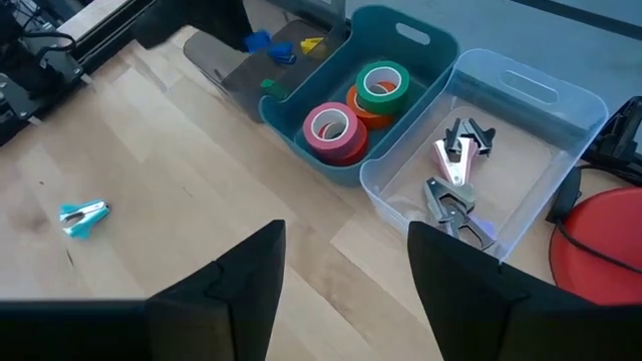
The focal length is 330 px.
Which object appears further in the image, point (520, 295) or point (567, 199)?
point (567, 199)

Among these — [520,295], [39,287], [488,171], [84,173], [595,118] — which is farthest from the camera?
[84,173]

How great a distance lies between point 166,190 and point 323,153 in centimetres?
22.5

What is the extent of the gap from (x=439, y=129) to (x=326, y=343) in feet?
0.877

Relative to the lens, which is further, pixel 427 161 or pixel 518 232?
pixel 427 161

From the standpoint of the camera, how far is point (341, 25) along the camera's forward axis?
17.65 inches

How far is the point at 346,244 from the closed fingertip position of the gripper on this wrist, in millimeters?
252

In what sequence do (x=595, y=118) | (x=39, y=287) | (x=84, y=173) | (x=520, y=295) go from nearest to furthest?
(x=520, y=295) → (x=595, y=118) → (x=39, y=287) → (x=84, y=173)

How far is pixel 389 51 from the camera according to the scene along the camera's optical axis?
42.3cm

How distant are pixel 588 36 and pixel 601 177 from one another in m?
1.391

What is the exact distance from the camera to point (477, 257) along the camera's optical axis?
7.8 centimetres

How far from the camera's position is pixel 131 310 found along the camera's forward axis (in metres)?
0.033

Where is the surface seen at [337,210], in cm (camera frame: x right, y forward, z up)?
(2.1, 37.3, -3.5)

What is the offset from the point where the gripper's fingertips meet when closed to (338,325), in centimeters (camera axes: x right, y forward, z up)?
(0.9, 21.3, -12.6)

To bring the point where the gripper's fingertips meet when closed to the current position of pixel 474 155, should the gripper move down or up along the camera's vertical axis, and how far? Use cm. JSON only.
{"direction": "up", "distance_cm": 4.4}

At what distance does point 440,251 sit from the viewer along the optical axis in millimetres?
83

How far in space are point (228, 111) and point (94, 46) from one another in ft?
1.089

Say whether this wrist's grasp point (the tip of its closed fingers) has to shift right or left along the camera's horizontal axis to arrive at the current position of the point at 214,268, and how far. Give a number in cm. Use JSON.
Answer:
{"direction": "left", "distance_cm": 3.3}

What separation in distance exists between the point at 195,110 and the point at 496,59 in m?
0.397

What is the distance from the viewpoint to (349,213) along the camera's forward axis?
14.53 inches

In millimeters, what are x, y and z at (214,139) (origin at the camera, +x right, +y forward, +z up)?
(-146, 454, 55)

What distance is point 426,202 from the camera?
0.356 m

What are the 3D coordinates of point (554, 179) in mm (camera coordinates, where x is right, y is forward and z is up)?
(233, 320, 0)

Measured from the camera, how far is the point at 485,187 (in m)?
0.348

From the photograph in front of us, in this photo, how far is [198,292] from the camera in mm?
61

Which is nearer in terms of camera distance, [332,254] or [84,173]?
[332,254]

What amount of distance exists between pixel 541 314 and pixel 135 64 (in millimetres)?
654
